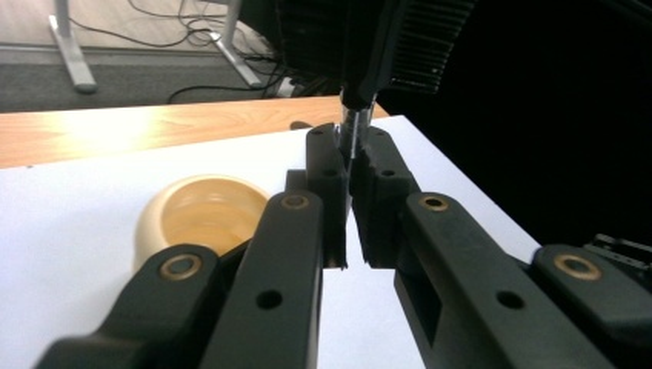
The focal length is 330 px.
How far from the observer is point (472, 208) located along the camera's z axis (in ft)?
1.831

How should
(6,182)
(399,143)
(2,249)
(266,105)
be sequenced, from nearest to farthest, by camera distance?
1. (2,249)
2. (6,182)
3. (266,105)
4. (399,143)

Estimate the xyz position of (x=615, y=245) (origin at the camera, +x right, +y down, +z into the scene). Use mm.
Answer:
(317, 66, 362)

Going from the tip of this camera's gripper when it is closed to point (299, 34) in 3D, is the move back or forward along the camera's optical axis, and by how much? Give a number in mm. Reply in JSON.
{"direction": "back", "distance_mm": 18}

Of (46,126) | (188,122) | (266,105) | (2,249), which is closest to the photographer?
(2,249)

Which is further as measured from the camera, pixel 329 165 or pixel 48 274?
pixel 48 274

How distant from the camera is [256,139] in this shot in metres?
0.447

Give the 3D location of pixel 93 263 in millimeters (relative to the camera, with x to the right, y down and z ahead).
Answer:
(-183, 62, 260)

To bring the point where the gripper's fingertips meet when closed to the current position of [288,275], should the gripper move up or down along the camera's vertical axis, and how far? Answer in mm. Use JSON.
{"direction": "down", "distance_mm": 20}

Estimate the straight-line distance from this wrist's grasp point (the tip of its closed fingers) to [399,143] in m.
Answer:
0.519

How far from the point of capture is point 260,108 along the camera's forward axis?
54.0 centimetres

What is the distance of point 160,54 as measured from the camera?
171.0 centimetres

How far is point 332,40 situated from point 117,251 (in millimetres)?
271

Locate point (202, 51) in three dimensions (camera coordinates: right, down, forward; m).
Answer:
(-0.710, -0.764, 1.904)

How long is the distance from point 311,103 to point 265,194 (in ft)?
1.319

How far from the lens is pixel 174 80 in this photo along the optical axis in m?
1.602

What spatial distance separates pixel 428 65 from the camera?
9.5cm

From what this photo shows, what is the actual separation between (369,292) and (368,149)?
281 millimetres

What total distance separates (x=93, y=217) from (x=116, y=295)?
7.7cm

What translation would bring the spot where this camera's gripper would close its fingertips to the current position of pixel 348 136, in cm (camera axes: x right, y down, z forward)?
(0.2, -1.0, -0.8)

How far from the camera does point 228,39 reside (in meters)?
1.972

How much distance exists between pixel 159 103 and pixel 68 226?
1.330 m

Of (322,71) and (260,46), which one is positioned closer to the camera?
(322,71)

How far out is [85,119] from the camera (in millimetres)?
380

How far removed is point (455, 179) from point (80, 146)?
0.559 metres

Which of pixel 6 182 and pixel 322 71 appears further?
pixel 6 182

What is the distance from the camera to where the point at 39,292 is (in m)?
0.233
